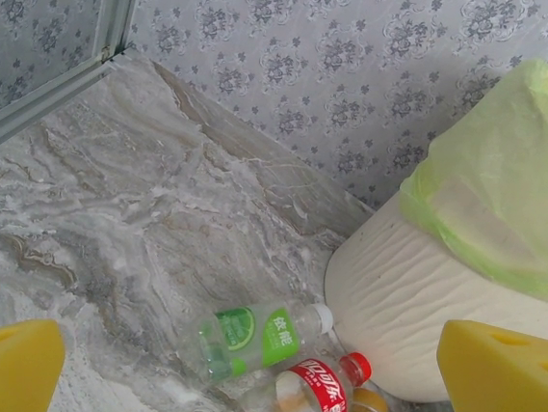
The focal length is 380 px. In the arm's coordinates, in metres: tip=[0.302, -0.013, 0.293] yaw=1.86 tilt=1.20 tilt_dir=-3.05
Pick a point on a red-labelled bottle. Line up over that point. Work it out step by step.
Red-labelled bottle: at (312, 392)
Going straight down, the gripper lands: below the image
Error right in the image ≈ 0.168 m
Error up in the image ≈ 0.052 m
Image right, in the arm's axes = (cos(yaw), sin(yaw)) = (cos(1.86), sin(1.86)) = (-0.285, 0.958)
Image up, in the arm's axes = (-sin(yaw), cos(yaw)) = (-0.958, -0.285)
Move = error right × image right + error up × image up = 0.168 × (-0.285, 0.958) + 0.052 × (-0.958, -0.285) = (-0.098, 0.146) m
New position = tip + move = (0.302, -0.013) + (-0.098, 0.146) = (0.204, 0.133) m
Distance to move = √((-0.098)² + 0.146²) = 0.176 m
Already lined up (within 0.02 m)? 0.176 ≥ 0.02, so no
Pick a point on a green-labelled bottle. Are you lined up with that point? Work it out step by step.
Green-labelled bottle: at (254, 338)
Going straight down, the gripper lands: below the image
Error right in the image ≈ 0.112 m
Error up in the image ≈ 0.092 m
Image right, in the arm's axes = (cos(yaw), sin(yaw)) = (cos(1.86), sin(1.86)) = (-0.285, 0.958)
Image up, in the arm's axes = (-sin(yaw), cos(yaw)) = (-0.958, -0.285)
Move = error right × image right + error up × image up = 0.112 × (-0.285, 0.958) + 0.092 × (-0.958, -0.285) = (-0.120, 0.081) m
New position = tip + move = (0.302, -0.013) + (-0.120, 0.081) = (0.182, 0.068) m
Distance to move = √((-0.120)² + 0.081²) = 0.145 m
Lined up (within 0.02 m)? 0.145 ≥ 0.02, so no
